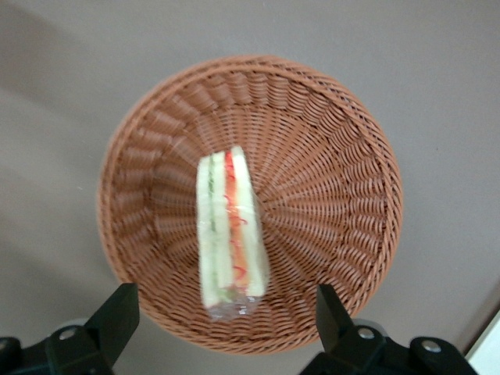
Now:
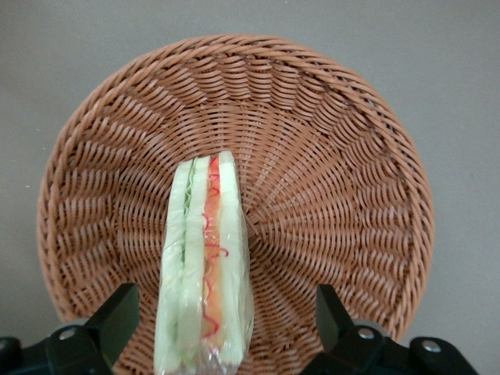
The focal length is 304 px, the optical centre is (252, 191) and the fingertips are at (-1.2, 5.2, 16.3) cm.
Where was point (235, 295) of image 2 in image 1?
[255, 250]
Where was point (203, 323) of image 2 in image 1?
[234, 270]
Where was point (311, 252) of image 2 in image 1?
[310, 221]
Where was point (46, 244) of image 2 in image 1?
[105, 229]
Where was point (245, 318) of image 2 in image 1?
[263, 268]
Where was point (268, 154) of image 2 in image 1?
[269, 145]
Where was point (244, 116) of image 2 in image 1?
[248, 116]
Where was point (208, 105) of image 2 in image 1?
[218, 111]
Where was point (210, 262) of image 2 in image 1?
[234, 229]
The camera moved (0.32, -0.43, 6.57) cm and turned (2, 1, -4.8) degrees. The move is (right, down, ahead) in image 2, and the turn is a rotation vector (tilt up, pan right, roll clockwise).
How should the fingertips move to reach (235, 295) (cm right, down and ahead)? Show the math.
Same point in image 1: (255, 250)
Lens distortion: small
Corrected for the turn = (255, 250) rotated by (-2, -1, 4.8) degrees = (244, 261)
Disparity in y = 261 - 295 = -34 px
Pixels from centre = 261 - 191 = 70 px
Depth = (focal length × move down - pixels from centre × move ahead) / disparity = (304 × (-0.43) - 70 × 6.57) / (-34) = (-130.72 - 459.9) / (-34) = -590.62 / (-34) = 17.4 cm
Right of the camera = (x - centre x) × depth / focal length = (235 - 252) × 17.4 / 304 = -1.0 cm
Down from the camera = (y - centre y) × depth / focal length = (295 - 191) × 17.4 / 304 = 6.0 cm
Offset = (right, down, depth) - fingertips = (-1.0, 6.0, 17.4) - (-1.2, 5.2, 16.3) = (0.2, 0.8, 1.1) cm
Between the fingers? maybe
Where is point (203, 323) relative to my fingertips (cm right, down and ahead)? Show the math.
Same point in image 1: (234, 270)
Lens distortion: small
Corrected for the turn = (234, 270) rotated by (-2, -1, 4.8) degrees = (221, 280)
Disparity in y = 280 - 323 = -43 px
Pixels from centre = 280 - 191 = 89 px
Depth = (focal length × move down - pixels from centre × move ahead) / disparity = (304 × (-0.43) - 89 × 6.57) / (-43) = (-130.72 - 584.73) / (-43) = -715.45 / (-43) = 16.6 cm
Right of the camera = (x - centre x) × depth / focal length = (203 - 252) × 16.6 / 304 = -2.7 cm
Down from the camera = (y - centre y) × depth / focal length = (323 - 191) × 16.6 / 304 = 7.2 cm
Offset = (right, down, depth) - fingertips = (-2.7, 7.2, 16.6) - (-1.2, 5.2, 16.3) = (-1.5, 2.0, 0.3) cm
Between the fingers? no
